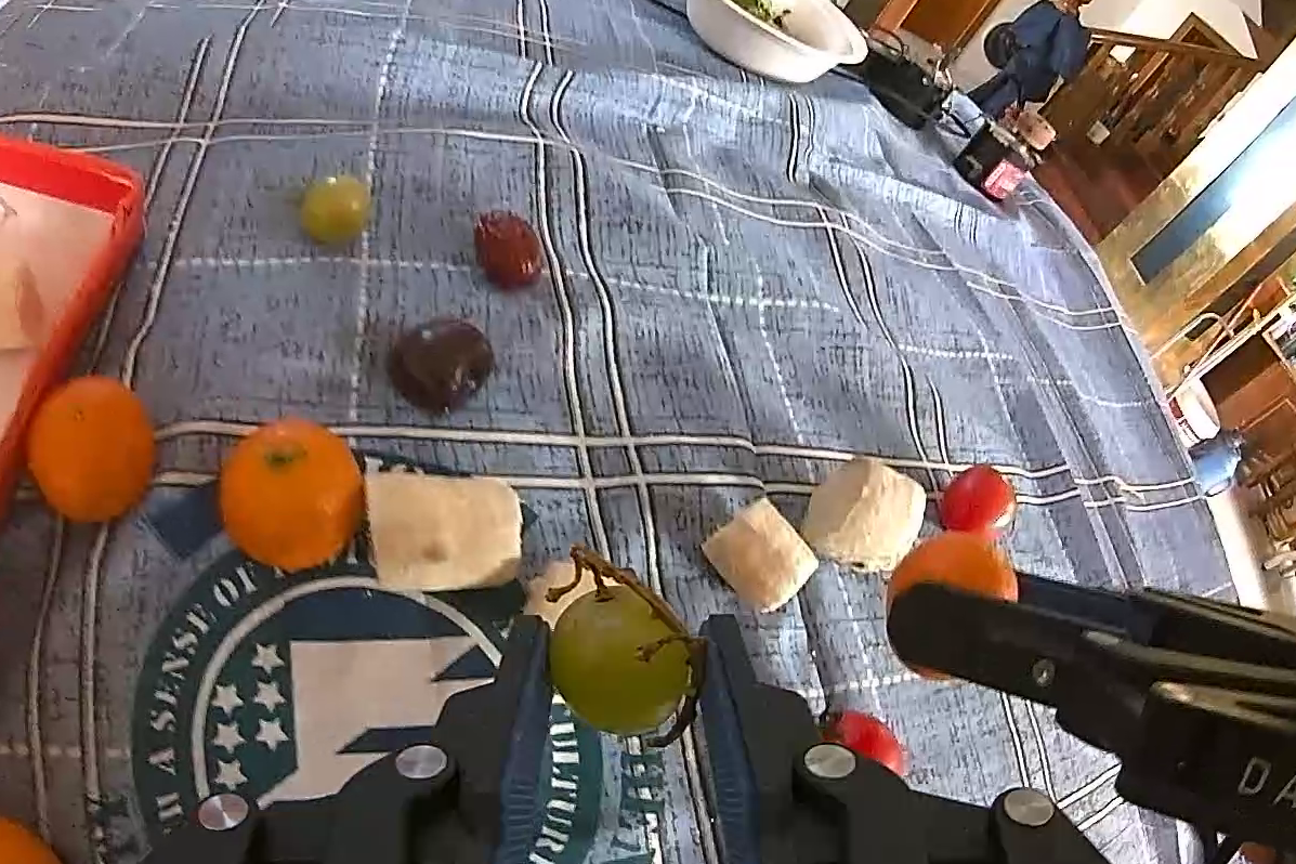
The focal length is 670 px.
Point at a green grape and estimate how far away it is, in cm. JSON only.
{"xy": [623, 693], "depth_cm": 11.5}
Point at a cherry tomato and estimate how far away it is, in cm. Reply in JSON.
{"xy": [978, 502], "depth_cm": 23.5}
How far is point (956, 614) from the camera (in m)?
0.123
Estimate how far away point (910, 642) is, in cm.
13.0
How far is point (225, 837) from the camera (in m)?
0.061
